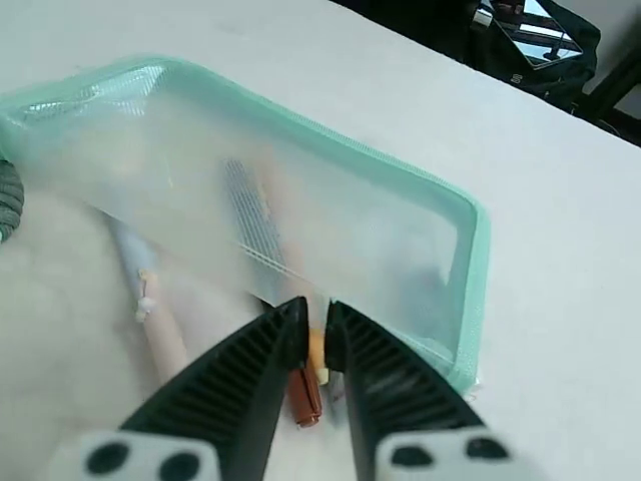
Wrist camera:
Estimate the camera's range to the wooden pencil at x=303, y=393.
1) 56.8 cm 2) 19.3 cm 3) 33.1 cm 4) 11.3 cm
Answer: 2) 19.3 cm
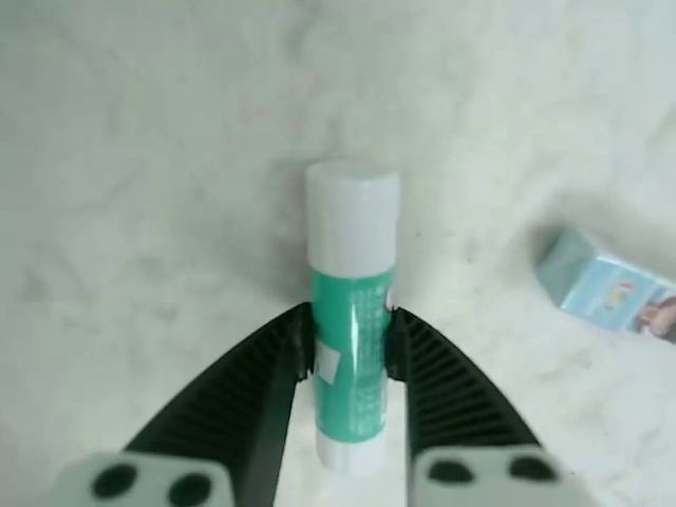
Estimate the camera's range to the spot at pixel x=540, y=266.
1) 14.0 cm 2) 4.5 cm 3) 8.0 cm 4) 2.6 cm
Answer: 1) 14.0 cm
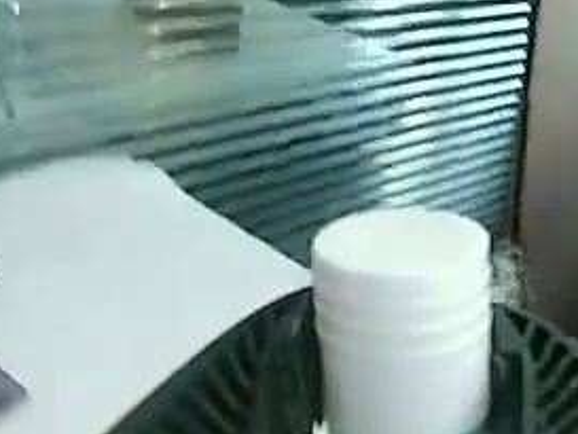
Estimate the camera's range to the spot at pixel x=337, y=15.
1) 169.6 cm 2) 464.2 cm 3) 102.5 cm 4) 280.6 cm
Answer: 3) 102.5 cm
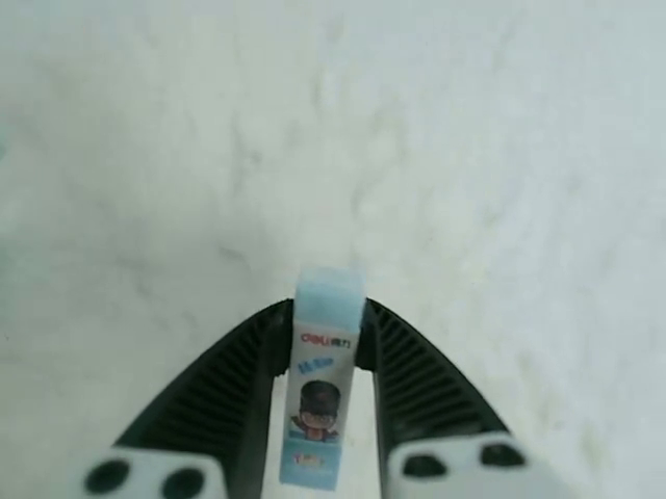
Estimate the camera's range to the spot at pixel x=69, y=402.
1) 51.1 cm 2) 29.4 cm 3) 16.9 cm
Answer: 3) 16.9 cm
